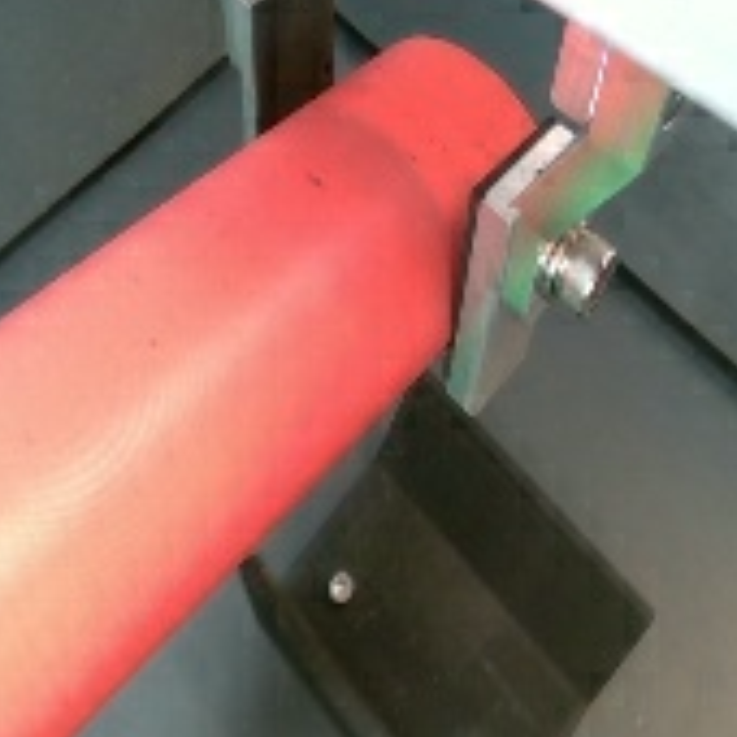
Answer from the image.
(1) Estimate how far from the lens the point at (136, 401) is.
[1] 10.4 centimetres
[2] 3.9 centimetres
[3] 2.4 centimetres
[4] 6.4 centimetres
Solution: [1]
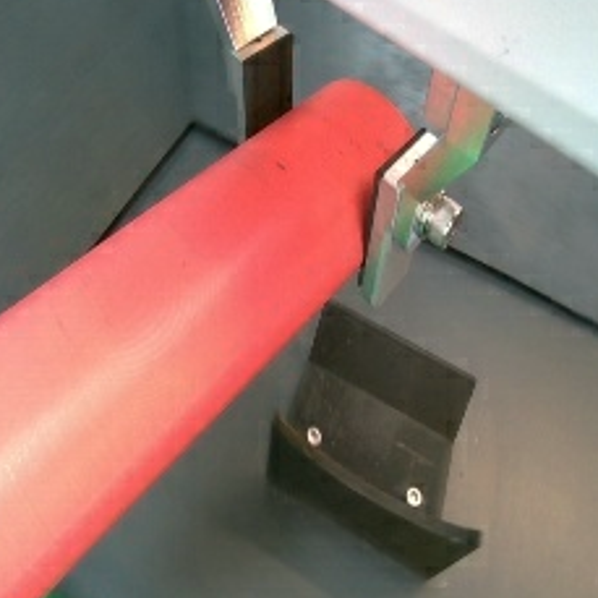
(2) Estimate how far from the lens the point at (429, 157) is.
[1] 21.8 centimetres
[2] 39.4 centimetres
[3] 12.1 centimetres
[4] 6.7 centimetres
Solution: [3]
